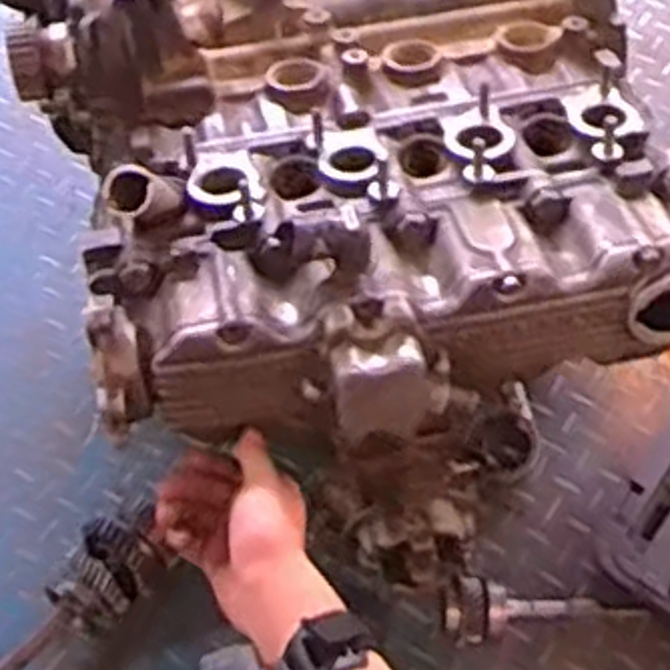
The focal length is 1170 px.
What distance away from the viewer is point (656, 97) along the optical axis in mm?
1293

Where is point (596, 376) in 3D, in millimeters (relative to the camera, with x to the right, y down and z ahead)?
(250, 39, 1122)

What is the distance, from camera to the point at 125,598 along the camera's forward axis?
39.95 inches

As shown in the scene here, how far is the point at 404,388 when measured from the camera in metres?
0.746

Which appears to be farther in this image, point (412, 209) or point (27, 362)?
point (27, 362)

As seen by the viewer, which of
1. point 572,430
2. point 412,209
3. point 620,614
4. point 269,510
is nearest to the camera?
point 269,510

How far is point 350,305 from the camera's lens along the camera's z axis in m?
0.738

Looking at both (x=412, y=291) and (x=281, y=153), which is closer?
(x=412, y=291)

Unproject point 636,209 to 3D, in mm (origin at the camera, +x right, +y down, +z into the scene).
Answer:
(207, -86, 798)

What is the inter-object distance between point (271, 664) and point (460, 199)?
1.082 ft

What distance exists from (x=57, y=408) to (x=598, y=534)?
52.3cm

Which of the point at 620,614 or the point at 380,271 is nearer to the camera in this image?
the point at 380,271

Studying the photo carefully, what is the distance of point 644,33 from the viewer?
4.370 ft

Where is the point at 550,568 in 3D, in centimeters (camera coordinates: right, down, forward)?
(19.1, 20.6, 105.1)

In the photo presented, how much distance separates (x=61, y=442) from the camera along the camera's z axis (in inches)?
44.34

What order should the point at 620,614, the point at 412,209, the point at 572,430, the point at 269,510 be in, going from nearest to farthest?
the point at 269,510 → the point at 412,209 → the point at 620,614 → the point at 572,430

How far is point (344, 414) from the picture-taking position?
76.4cm

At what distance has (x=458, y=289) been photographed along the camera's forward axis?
0.750 m

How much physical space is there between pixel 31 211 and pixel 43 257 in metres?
0.060

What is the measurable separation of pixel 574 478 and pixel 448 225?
1.216ft

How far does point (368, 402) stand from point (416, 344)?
0.161 ft

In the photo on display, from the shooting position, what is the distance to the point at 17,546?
106.9cm

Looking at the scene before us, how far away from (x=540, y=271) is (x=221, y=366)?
8.37 inches
